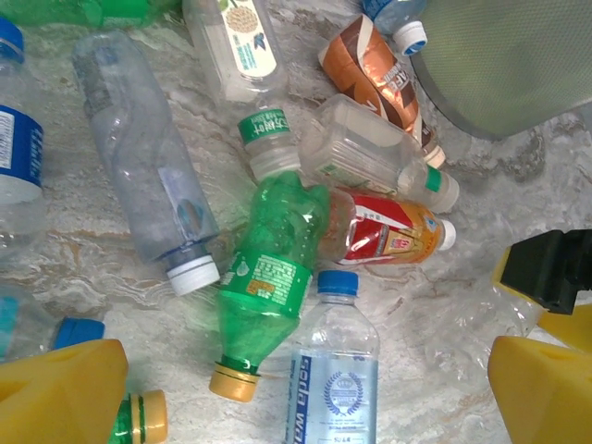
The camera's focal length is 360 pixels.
Suppose a life-size photo of the green bottle seen at (265, 282) is scaled to the real-world size of the white cap seen at (198, 273). Does it get reduced? Answer: Yes.
Would a sticker reading 'bigger of the pair' be misplaced if it went on the green bottle seen at (265, 282) rather than the white cap seen at (198, 273)? Answer: No.
